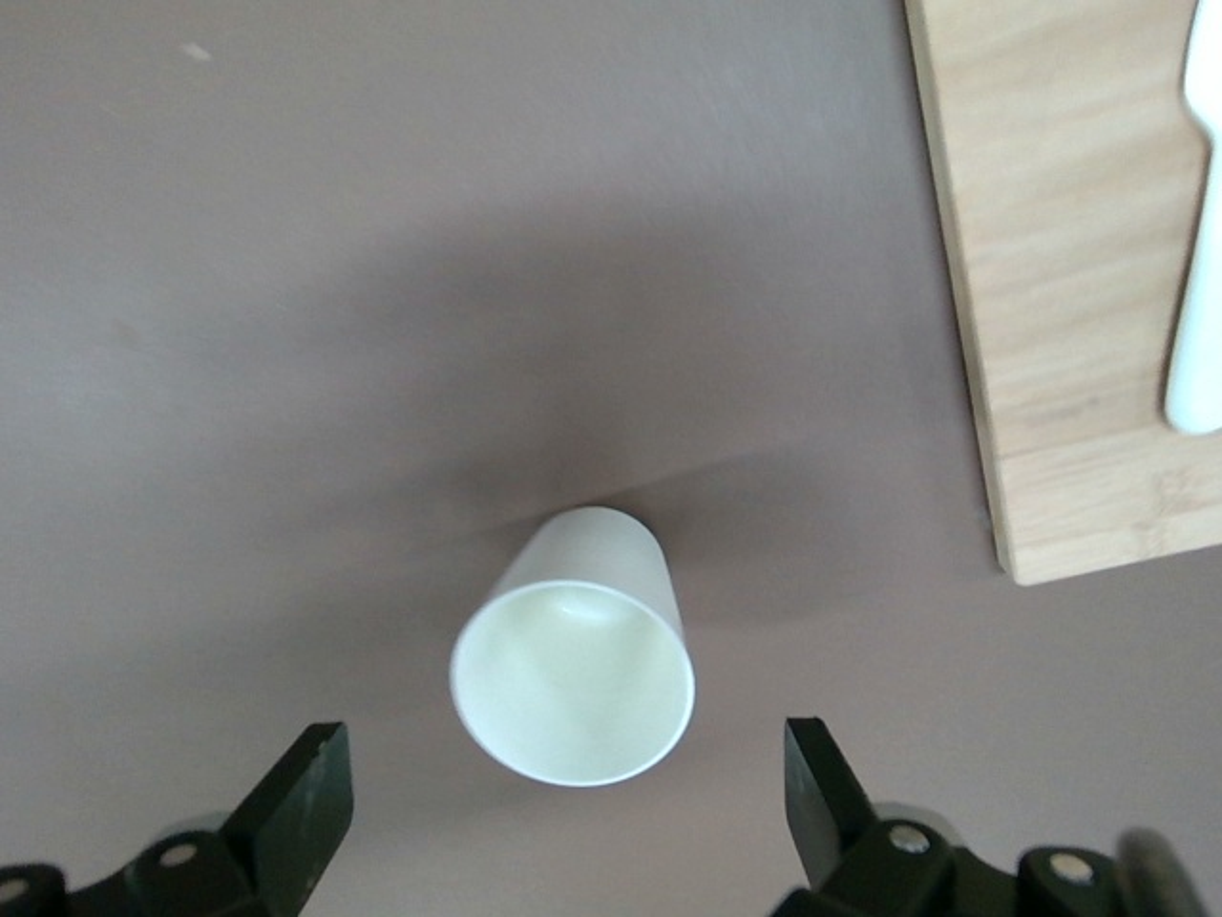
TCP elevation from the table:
0.139 metres
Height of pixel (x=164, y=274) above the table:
0.000 metres
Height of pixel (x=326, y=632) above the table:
0.000 metres
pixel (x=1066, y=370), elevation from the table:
0.016 metres
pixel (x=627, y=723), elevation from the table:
0.061 metres
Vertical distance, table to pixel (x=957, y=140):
0.015 metres
